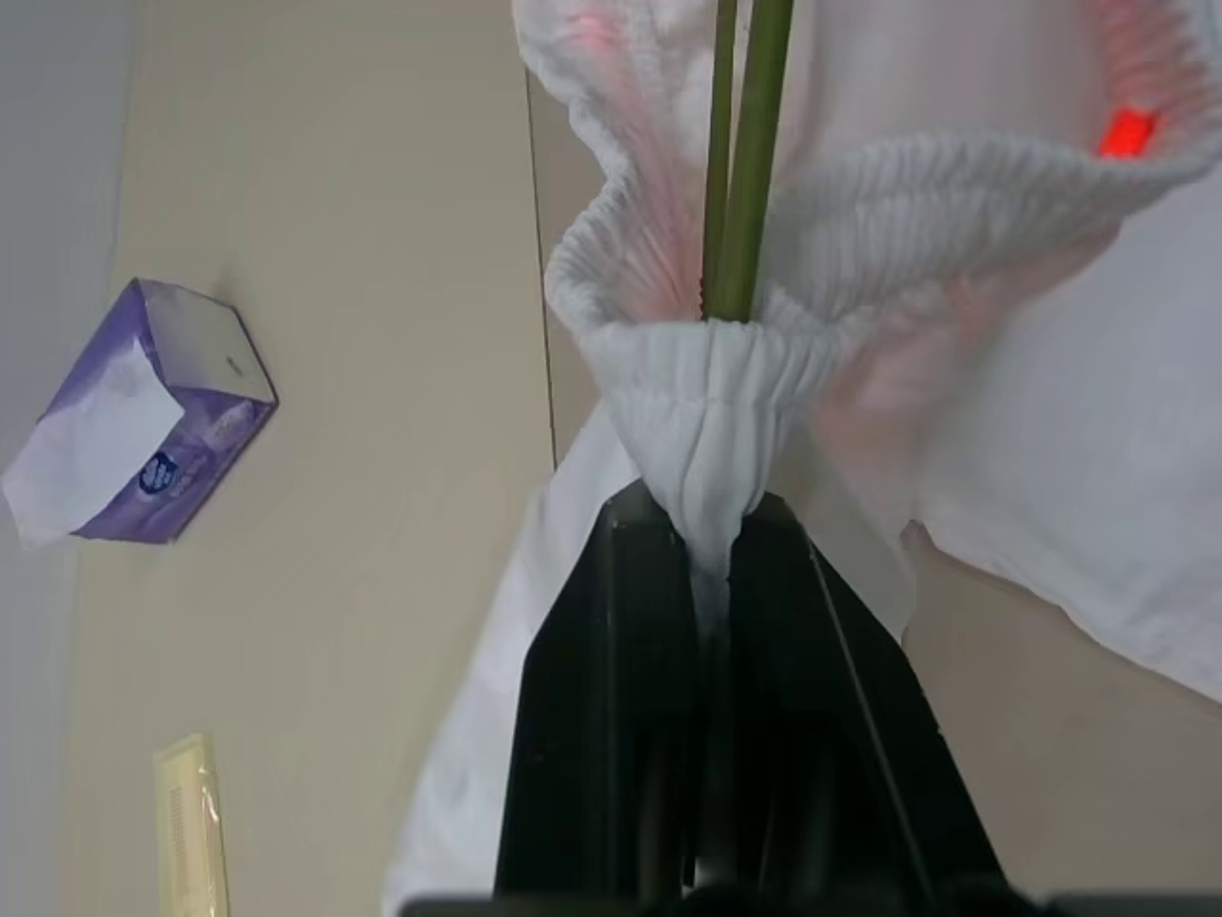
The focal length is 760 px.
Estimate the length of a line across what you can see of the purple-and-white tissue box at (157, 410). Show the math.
Physical size ≈ 14.9 cm
Opposite edges: (75, 534), (228, 305)
Apparent size = √((228 - 75)² + (534 - 305)²) = 275 px
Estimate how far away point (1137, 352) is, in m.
0.194
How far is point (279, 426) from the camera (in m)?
0.404
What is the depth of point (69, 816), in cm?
44.5
